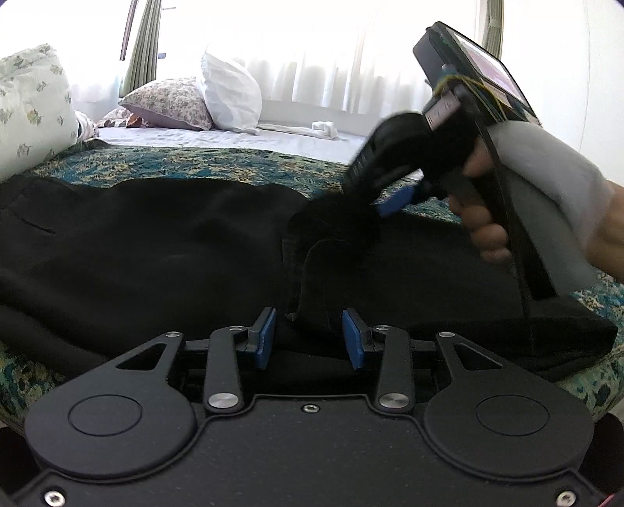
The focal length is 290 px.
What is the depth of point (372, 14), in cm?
132.8
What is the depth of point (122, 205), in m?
0.226
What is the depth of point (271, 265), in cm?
20.2
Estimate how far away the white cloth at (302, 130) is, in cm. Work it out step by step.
Real size ≈ 31.0 cm
Opposite edges: (270, 130), (337, 130)
Apparent size = 337 - 270 = 67 px
Depth = focal length * real size / apparent size = 290 * 31.0 / 67 = 134.2 cm
